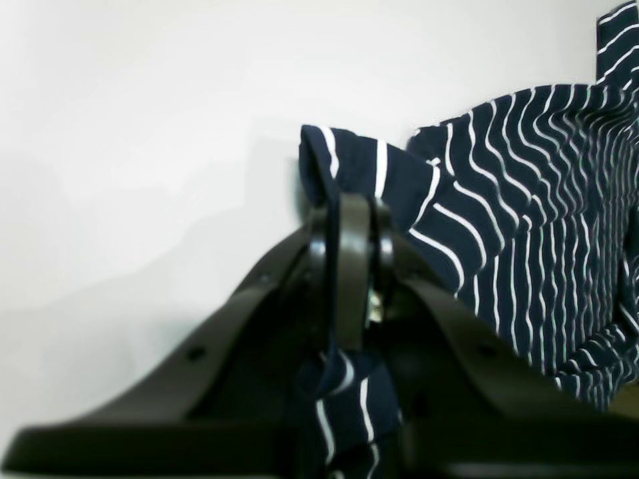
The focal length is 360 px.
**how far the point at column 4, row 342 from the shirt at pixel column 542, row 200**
Approximately 0.32 meters.

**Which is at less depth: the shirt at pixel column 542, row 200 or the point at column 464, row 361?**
The point at column 464, row 361.

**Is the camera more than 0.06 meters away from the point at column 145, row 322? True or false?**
True.

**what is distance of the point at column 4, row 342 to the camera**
Approximately 0.11 meters.

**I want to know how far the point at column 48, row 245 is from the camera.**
Approximately 0.11 meters.

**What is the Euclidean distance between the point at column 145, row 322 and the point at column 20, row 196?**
Approximately 0.05 meters.

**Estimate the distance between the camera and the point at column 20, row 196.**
Approximately 0.11 meters.

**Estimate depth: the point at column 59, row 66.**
Approximately 0.11 meters.

